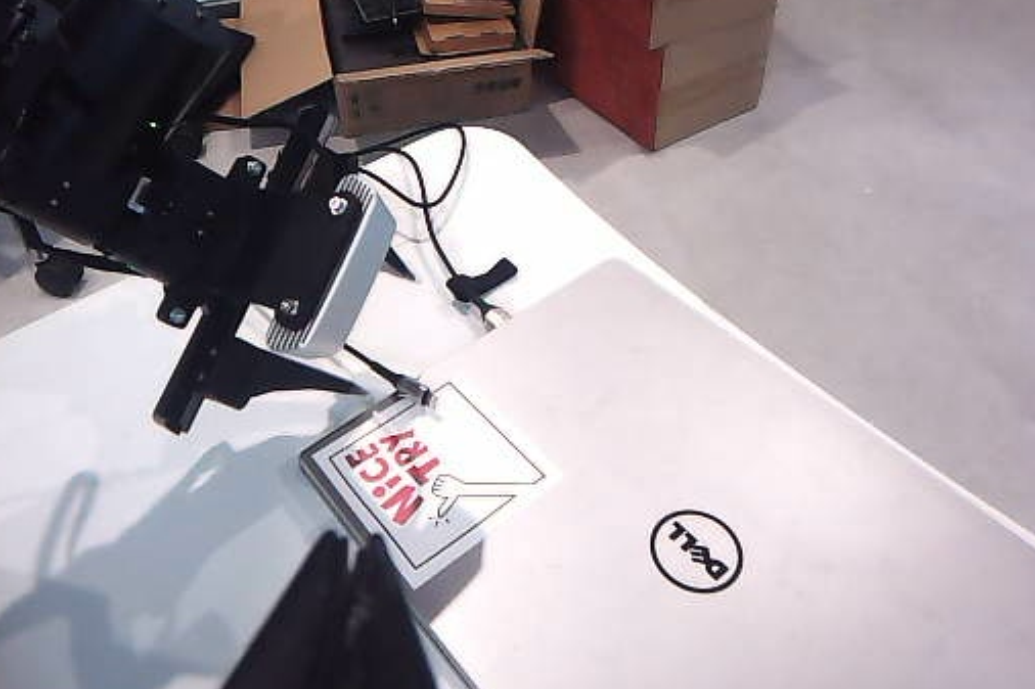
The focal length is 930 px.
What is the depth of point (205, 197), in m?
0.420
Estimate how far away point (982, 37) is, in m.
2.073
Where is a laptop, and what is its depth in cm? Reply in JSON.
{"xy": [710, 536], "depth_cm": 42.2}
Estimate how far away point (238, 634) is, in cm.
41.2
